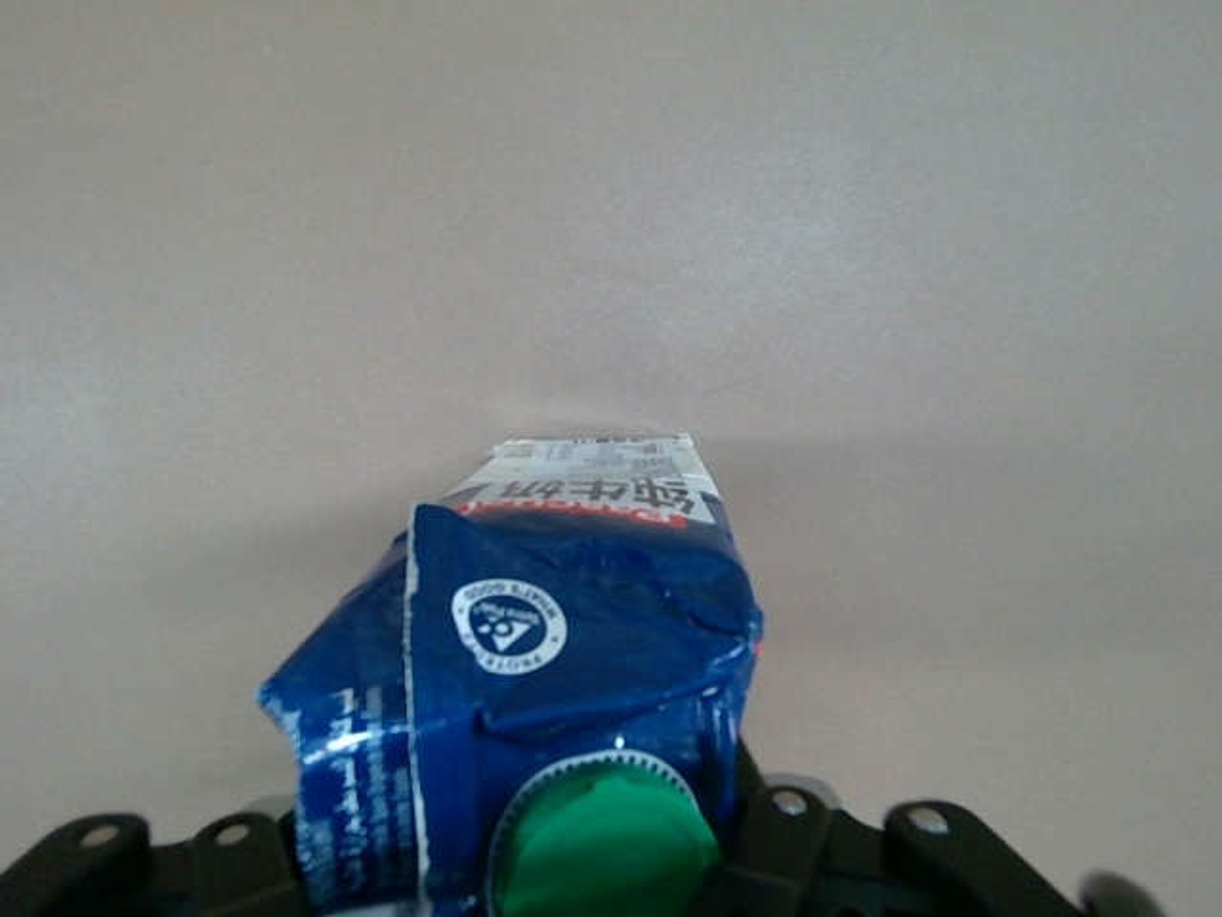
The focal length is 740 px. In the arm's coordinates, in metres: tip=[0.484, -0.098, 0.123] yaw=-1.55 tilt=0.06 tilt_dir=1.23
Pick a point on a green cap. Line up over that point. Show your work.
Green cap: at (608, 841)
Going straight down, the gripper lands at: (604, 584)
Gap right in the picture ≈ 0.013 m
Gap up in the picture ≈ 0.015 m, after correcting for the viewing angle (in raw pixels, the point is below the landing spot)
Picture right, in the arm's axes = (cos(yaw), sin(yaw)) = (cos(-1.55), sin(-1.55)) = (0.021, -1.000)
Picture up, in the arm's axes = (-sin(yaw), cos(yaw)) = (1.000, 0.021)
Move = gap right · picture right + gap up · picture up = 0.013 · (0.021, -1.000) + 0.015 · (1.000, 0.021) = (0.015, -0.013) m
New position = tip + move = (0.484, -0.098) + (0.015, -0.013) = (0.499, -0.111) m
Length of the move = √(0.015² + (-0.013)²) = 0.01985 m
Lined up before the move (within 0.02 m)? 0.01985 < 0.02, so yes
